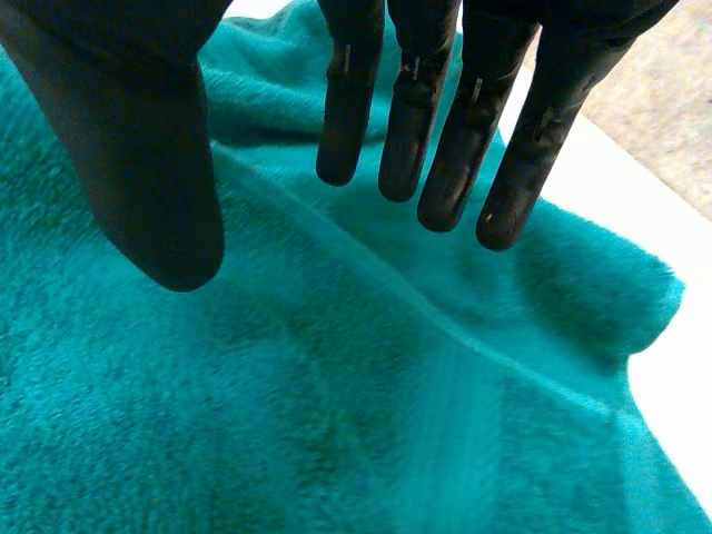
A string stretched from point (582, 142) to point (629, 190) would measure 9.6 cm.
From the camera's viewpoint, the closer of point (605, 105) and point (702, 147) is point (702, 147).
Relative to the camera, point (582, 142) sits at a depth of 54.6 cm.
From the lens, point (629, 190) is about 48.4 cm away.
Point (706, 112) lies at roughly 51.7 cm from the camera.
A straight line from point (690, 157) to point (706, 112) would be 5.2 cm long.
